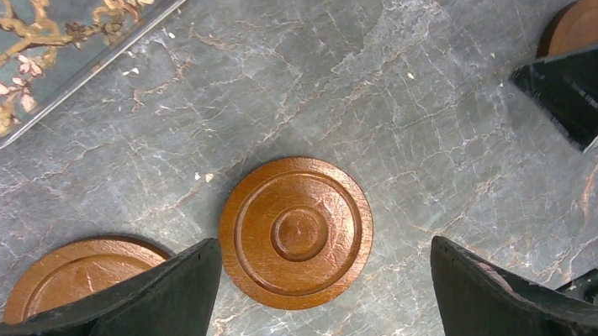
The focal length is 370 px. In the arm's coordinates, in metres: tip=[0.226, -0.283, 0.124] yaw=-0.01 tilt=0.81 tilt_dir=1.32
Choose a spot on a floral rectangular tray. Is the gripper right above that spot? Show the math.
Floral rectangular tray: pixel (44, 42)
Spot straight below the gripper: (288, 213)
Offset right in the picture ≈ -0.139 m
Offset up in the picture ≈ 0.105 m
Picture right, in the arm's axes = (cos(yaw), sin(yaw)) = (cos(-0.01), sin(-0.01)) = (1.000, -0.010)
Picture up, in the arm's axes = (-sin(yaw), cos(yaw)) = (0.010, 1.000)
Move = offset right · picture right + offset up · picture up = -0.139 · (1.000, -0.010) + 0.105 · (0.010, 1.000) = (-0.138, 0.106) m
Target = tip + move = (0.226, -0.283) + (-0.138, 0.106) = (0.088, -0.177) m
Length of the move = √((-0.138)² + 0.106²) = 0.174 m
Lined up (within 0.02 m)? 0.174 ≥ 0.02, so no
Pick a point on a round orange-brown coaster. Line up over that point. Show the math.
Round orange-brown coaster: pixel (594, 19)
Spot straight below the gripper: (288, 213)
Offset right in the picture ≈ 0.252 m
Offset up in the picture ≈ 0.149 m
Picture right, in the arm's axes = (cos(yaw), sin(yaw)) = (cos(-0.01), sin(-0.01)) = (1.000, -0.010)
Picture up, in the arm's axes = (-sin(yaw), cos(yaw)) = (0.010, 1.000)
Move = offset right · picture right + offset up · picture up = 0.252 · (1.000, -0.010) + 0.149 · (0.010, 1.000) = (0.253, 0.146) m
Target = tip + move = (0.226, -0.283) + (0.253, 0.146) = (0.479, -0.137) m
Length of the move = √(0.253² + 0.146²) = 0.292 m
Already lined up (within 0.02 m)? 0.292 ≥ 0.02, so no
